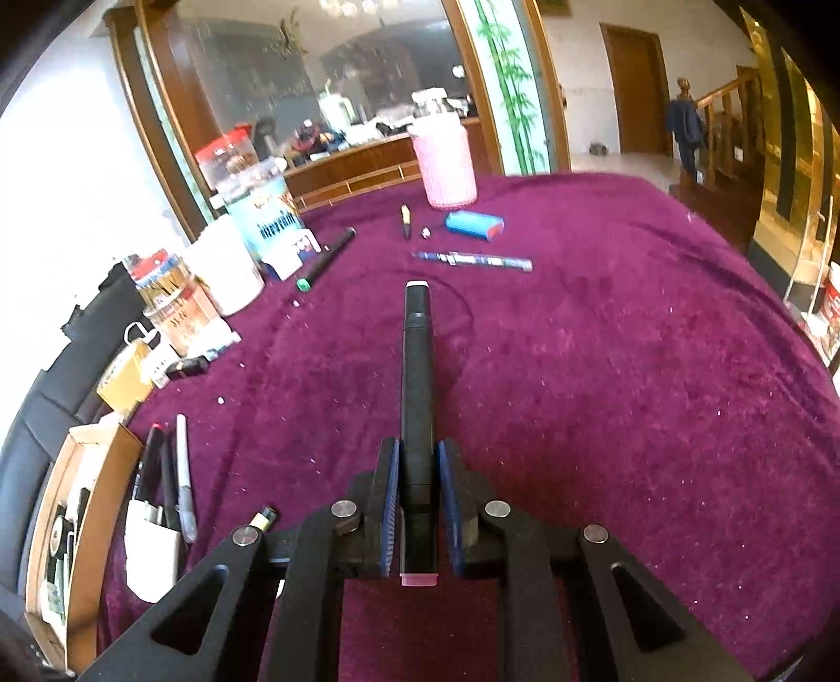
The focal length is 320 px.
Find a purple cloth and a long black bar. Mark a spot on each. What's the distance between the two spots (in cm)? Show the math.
Purple cloth: at (637, 387), depth ≈ 16.4 cm
Long black bar: at (418, 462), depth ≈ 11.3 cm
Difference in the image plane ≈ 13.7 cm
Depth difference = 16.4 − 11.3 = 5.1 cm
Straight-line distance = √(difference in the image plane² + depth difference²) = √(13.7² + 5.1²) = 14.6 cm
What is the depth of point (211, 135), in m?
1.021
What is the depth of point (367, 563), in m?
0.063
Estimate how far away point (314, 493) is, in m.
0.174
